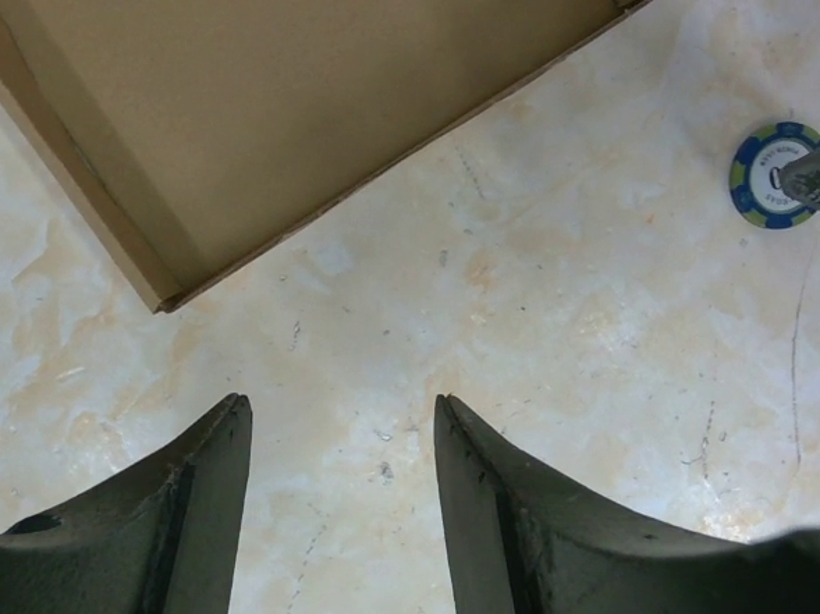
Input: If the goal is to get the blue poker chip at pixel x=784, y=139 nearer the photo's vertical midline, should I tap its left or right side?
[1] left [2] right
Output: [2]
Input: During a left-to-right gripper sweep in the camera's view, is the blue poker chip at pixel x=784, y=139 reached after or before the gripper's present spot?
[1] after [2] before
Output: [1]
